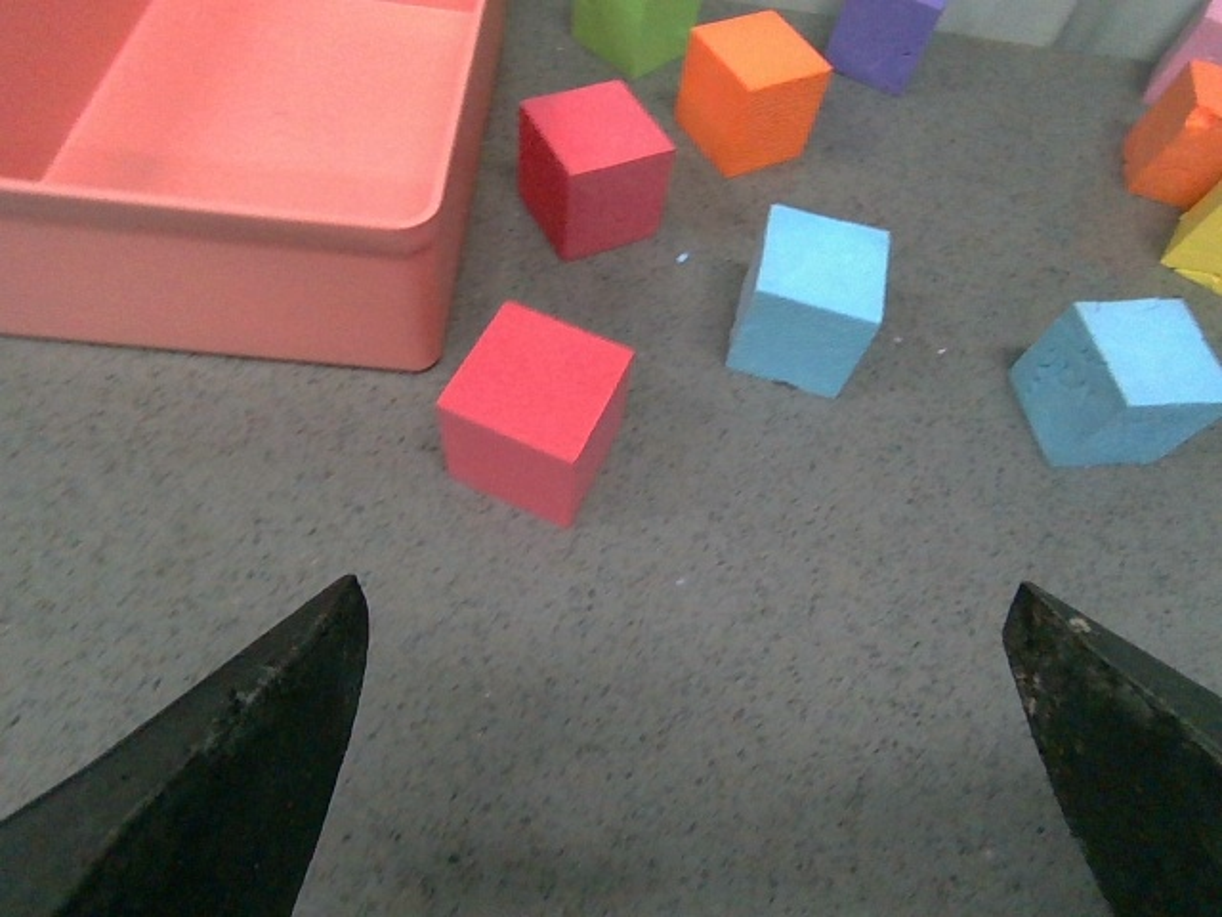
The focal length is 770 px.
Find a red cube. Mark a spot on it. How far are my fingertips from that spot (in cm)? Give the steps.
Where the fingertips would meet: pixel (686, 608), depth ≈ 10.2 cm
Red cube: pixel (531, 402), depth ≈ 29.2 cm
Forward = object depth - fingertip depth = 29.2 - 10.2 = 19.0 cm
Right of the fingertips ≈ -4.0 cm
Down from the fingertips ≈ -4.4 cm
Total distance = √(forward² + right² + down²) = √(19.0² + (-4.0)² + (-4.4)²) = 19.9 cm
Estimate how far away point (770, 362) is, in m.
0.375
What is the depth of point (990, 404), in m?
0.397
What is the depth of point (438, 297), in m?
0.328
